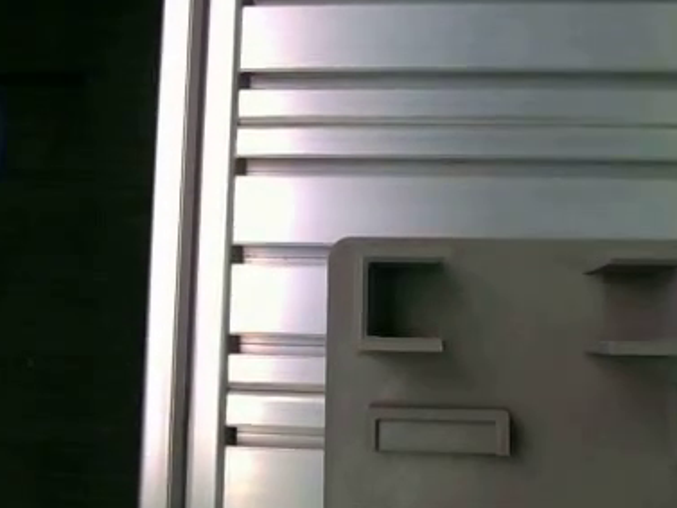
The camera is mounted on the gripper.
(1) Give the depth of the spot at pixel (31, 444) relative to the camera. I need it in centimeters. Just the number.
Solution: 114.4
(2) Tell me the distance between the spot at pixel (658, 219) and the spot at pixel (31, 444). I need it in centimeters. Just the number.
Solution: 110.2
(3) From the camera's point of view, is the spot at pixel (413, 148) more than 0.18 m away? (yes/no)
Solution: Yes
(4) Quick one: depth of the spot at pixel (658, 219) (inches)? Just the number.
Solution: 11.7
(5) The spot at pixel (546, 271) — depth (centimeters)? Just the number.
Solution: 29.4
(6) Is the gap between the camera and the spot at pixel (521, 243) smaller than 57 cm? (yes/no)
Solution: Yes
